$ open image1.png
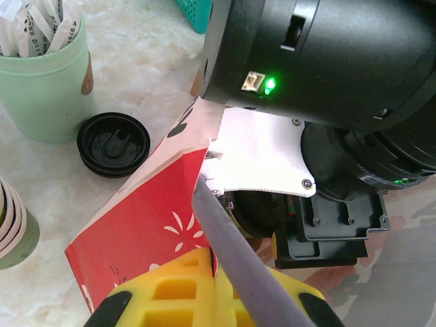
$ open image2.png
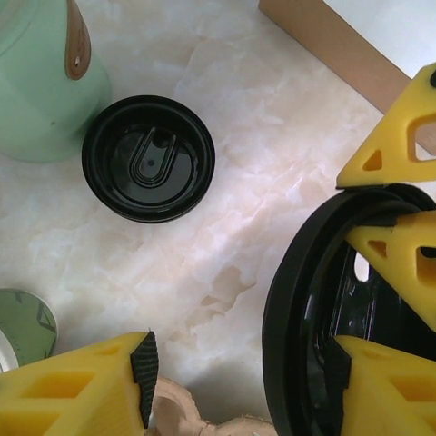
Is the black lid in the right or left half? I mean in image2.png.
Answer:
Left.
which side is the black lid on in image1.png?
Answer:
Left.
